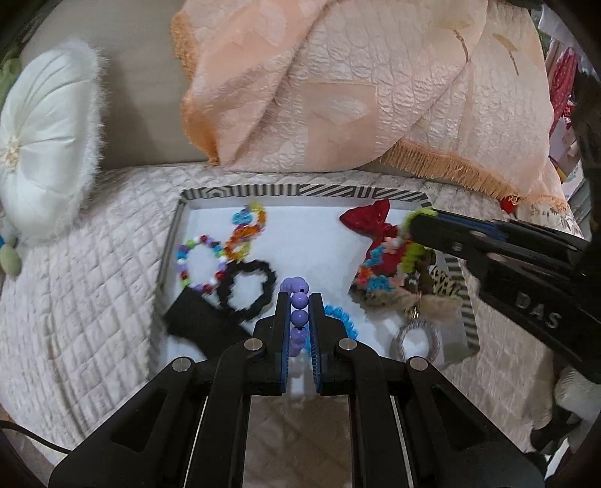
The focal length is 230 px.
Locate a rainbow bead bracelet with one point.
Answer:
(198, 264)

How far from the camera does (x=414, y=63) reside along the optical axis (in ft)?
0.665

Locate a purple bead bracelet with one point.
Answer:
[298, 319]

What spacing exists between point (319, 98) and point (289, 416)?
0.365 m

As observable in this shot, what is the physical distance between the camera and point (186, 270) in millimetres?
234

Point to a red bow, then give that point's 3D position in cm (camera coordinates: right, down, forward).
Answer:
(370, 222), at (8.8, -2.9, 27.0)

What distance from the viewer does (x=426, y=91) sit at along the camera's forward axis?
8.55 inches

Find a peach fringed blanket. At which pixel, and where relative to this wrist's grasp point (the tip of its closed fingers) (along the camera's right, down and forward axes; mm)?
[357, 94], offset (78, -232, 116)

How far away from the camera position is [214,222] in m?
0.273

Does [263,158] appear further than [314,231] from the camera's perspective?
Yes

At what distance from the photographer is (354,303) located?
23.1cm

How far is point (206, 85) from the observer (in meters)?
0.216

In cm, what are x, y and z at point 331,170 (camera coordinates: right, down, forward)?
(5.1, -11.4, 33.7)

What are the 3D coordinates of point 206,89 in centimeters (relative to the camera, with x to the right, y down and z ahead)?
(-11.1, -19.2, 22.0)

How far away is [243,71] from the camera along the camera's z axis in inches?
8.40

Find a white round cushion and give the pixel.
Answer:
[41,149]

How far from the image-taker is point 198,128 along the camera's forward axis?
0.894 ft

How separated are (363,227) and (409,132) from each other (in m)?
0.160

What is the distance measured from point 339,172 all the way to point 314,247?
153 mm

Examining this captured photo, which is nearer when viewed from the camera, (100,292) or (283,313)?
(283,313)

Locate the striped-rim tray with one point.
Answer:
(300, 190)

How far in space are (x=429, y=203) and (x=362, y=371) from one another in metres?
0.285

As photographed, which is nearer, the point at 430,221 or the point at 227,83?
the point at 430,221
